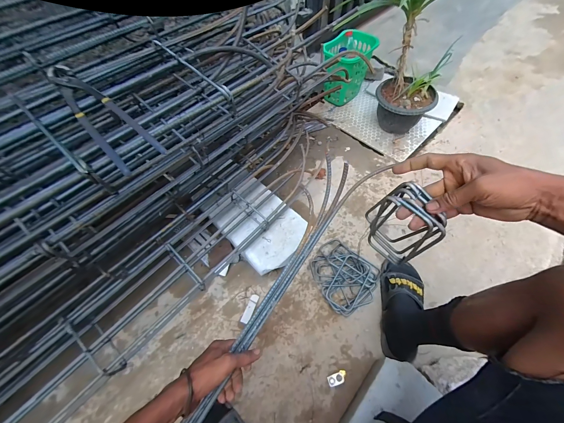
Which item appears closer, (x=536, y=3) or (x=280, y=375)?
(x=280, y=375)

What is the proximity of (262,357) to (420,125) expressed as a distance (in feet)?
3.42

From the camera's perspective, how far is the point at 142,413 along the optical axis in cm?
27.7

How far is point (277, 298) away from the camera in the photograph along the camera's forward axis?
43.3 cm

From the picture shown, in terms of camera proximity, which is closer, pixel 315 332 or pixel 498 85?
pixel 315 332

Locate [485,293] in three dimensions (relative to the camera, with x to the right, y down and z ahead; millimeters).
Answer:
(322, 129, 376)

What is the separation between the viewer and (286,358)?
0.59 metres

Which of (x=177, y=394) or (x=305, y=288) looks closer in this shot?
(x=177, y=394)

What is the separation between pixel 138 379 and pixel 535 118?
1667mm

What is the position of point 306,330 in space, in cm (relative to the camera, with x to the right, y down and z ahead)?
(6.5, 31.2, 62.2)

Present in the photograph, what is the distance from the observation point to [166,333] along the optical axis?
24.33 inches

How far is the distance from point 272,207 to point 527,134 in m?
1.08

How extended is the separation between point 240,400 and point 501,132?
51.64 inches

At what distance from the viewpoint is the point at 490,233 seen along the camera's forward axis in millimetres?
743

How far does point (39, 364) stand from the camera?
482mm

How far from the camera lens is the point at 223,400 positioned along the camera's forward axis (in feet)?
1.24

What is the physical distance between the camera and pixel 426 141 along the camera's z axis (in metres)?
0.99

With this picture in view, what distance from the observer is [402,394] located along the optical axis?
0.49m

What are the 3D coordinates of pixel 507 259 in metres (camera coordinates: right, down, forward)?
(0.661, 0.141, 0.694)

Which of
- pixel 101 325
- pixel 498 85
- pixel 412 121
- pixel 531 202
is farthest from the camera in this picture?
pixel 498 85

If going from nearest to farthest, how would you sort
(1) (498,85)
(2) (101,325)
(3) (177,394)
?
(3) (177,394), (2) (101,325), (1) (498,85)

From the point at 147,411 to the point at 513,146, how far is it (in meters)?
1.34

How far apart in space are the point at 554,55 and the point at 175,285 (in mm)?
2039
